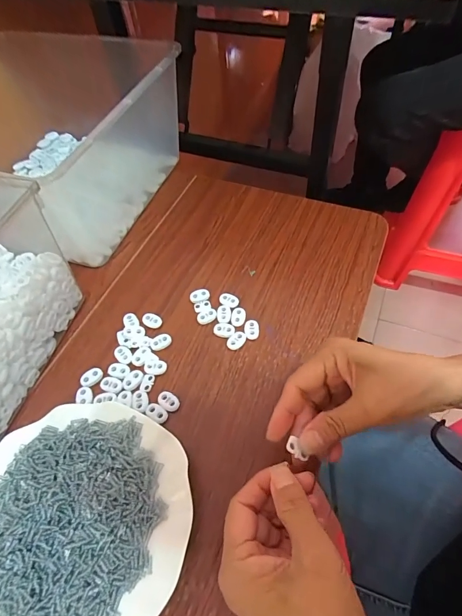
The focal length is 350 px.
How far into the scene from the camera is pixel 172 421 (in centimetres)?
32.7

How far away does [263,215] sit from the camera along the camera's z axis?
478mm

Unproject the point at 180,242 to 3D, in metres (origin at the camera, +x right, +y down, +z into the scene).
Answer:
(-0.065, -0.084, 0.463)

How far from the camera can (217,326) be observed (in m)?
0.38

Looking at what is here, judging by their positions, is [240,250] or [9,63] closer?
[240,250]

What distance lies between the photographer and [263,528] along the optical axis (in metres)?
0.23

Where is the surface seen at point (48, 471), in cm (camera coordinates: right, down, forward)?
(-15.0, 13.5, 28.7)

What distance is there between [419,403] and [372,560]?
25.5 centimetres

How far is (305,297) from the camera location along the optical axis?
1.312ft

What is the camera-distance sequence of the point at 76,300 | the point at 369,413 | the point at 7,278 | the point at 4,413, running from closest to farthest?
the point at 369,413 → the point at 4,413 → the point at 7,278 → the point at 76,300

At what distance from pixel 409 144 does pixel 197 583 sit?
83.3 cm

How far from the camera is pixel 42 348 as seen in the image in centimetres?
36.8

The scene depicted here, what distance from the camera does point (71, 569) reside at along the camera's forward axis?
25.3 centimetres

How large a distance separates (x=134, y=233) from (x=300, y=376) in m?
0.32

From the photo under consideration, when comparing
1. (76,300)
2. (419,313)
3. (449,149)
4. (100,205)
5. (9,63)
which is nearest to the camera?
(76,300)

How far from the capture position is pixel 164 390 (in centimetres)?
34.6

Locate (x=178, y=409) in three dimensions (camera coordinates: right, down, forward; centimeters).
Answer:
(-5.1, 9.7, 33.4)

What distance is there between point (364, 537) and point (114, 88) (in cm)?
78.5

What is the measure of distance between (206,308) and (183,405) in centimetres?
11.2

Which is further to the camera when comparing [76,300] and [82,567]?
[76,300]

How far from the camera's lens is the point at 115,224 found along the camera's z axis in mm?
481

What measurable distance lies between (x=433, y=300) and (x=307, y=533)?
3.226ft

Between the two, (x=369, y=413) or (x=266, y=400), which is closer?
(x=369, y=413)
